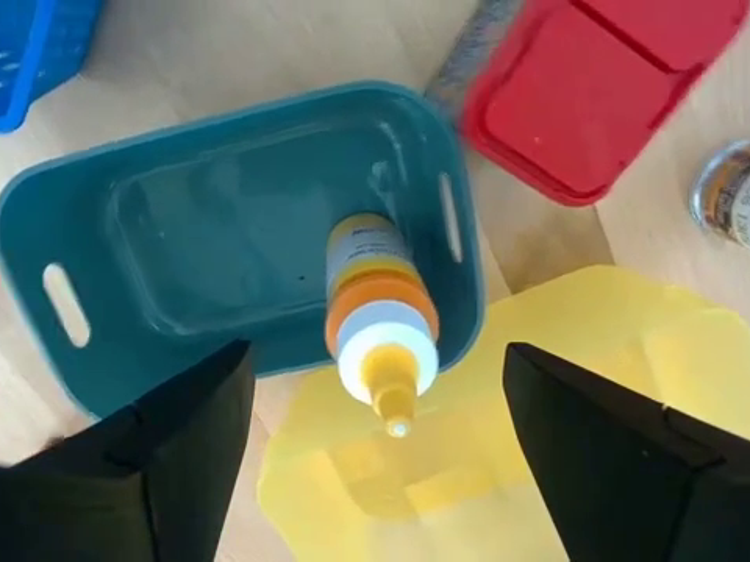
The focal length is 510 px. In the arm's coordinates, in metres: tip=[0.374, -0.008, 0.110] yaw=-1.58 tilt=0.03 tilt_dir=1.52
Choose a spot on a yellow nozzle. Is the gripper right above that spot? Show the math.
Yellow nozzle: at (391, 380)
Going straight down, the gripper lands at: (378, 301)
Gap right in the image ≈ 0.003 m
Gap up in the image ≈ -0.012 m
Image right, in the arm's axes = (cos(yaw), sin(yaw)) = (cos(-1.58), sin(-1.58)) = (-0.009, -1.000)
Image up, in the arm's axes = (-sin(yaw), cos(yaw)) = (1.000, -0.009)
Move = gap right × image right + gap up × image up = 0.003 × (-0.009, -1.000) + (-0.012) × (1.000, -0.009) = (-0.012, -0.003) m
New position = tip + move = (0.374, -0.008) + (-0.012, -0.003) = (0.362, -0.011) m
Distance to move = √((-0.012)² + (-0.003)²) = 0.012 m
Lined up (within 0.02 m)? 0.012 < 0.02, so yes
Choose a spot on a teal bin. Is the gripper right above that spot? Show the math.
Teal bin: at (153, 220)
Going straight down, the gripper lands at: (378, 301)
Gap right in the image ≈ -0.094 m
Gap up in the image ≈ 0.002 m
Image right, in the arm's axes = (cos(yaw), sin(yaw)) = (cos(-1.58), sin(-1.58)) = (-0.009, -1.000)
Image up, in the arm's axes = (-sin(yaw), cos(yaw)) = (1.000, -0.009)
Move = gap right × image right + gap up × image up = -0.094 × (-0.009, -1.000) + 0.002 × (1.000, -0.009) = (0.003, 0.094) m
New position = tip + move = (0.374, -0.008) + (0.003, 0.094) = (0.377, 0.086) m
Distance to move = √(0.003² + 0.094²) = 0.094 m
Lined up (within 0.02 m)? 0.094 ≥ 0.02, so no
